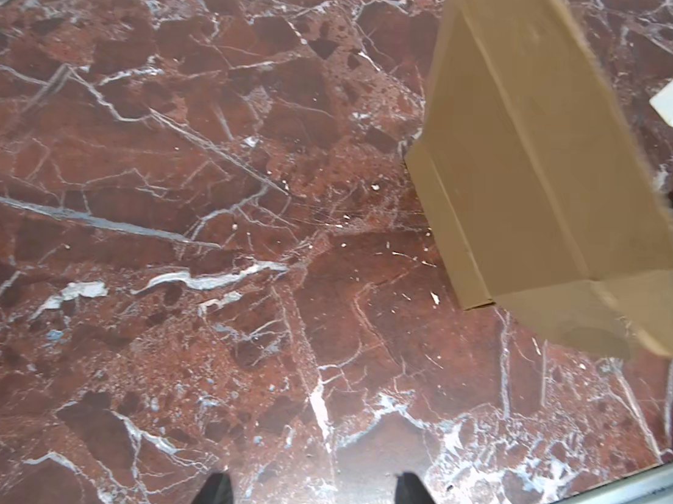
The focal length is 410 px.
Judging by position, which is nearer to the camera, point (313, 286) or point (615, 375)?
point (313, 286)

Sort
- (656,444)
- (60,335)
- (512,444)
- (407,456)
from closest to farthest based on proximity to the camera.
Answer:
(60,335)
(407,456)
(512,444)
(656,444)

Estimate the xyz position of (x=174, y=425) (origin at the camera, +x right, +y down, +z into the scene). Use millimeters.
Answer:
(-124, 125, 305)

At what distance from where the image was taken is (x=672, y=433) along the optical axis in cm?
41.0

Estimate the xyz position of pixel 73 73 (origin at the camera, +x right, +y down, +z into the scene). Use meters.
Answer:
(-0.233, -0.147, 0.355)

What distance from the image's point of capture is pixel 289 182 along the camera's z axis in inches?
14.91

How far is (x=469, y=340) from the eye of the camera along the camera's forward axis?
0.382 meters

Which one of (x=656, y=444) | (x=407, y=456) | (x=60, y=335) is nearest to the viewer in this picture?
(x=60, y=335)

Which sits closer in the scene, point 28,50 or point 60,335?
point 60,335

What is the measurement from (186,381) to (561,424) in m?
0.334

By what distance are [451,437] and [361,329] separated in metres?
0.115

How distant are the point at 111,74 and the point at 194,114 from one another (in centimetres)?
8.0

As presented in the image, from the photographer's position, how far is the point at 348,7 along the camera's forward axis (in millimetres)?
446

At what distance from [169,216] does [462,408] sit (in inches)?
11.75

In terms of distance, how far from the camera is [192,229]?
13.63 inches

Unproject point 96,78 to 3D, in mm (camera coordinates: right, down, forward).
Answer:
(-214, -144, 359)

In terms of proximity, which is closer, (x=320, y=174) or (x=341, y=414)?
(x=341, y=414)

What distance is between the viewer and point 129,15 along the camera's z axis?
38.2cm

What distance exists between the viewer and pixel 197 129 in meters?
0.370

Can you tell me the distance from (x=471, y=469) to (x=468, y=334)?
0.107m

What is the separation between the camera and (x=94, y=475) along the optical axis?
0.930ft

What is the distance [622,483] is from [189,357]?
0.402 metres

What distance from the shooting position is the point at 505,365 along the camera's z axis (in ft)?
1.261
